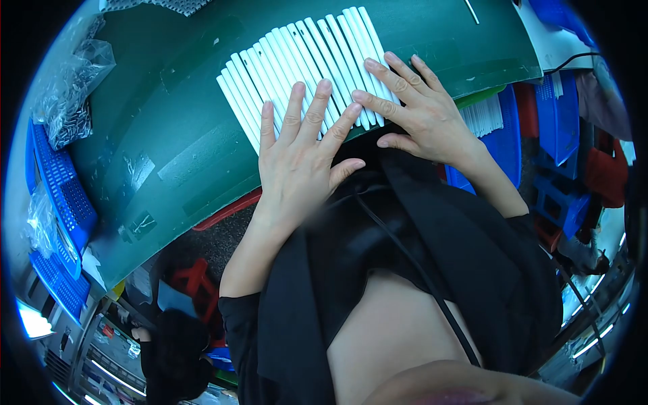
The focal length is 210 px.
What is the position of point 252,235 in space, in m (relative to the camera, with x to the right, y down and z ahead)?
(-0.094, 0.031, 0.258)

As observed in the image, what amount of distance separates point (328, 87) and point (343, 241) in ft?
0.563

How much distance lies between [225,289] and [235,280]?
0.144 feet

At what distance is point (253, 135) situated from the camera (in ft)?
0.780

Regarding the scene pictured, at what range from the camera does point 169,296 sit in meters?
1.068

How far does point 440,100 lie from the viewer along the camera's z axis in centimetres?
19.8

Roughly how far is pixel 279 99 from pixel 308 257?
18.6 cm

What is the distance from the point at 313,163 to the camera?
0.229 meters

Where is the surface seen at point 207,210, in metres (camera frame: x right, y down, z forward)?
(-0.187, -0.003, 0.294)

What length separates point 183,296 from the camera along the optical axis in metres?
1.098

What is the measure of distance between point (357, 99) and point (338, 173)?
0.307 ft

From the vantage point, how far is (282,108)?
0.728 feet

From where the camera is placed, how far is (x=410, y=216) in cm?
20.6

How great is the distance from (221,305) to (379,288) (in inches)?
10.91

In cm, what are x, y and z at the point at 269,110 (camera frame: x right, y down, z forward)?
(-6.4, -11.7, 21.3)

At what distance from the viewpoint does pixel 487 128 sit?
1.597 feet

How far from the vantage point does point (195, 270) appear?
1.429 meters
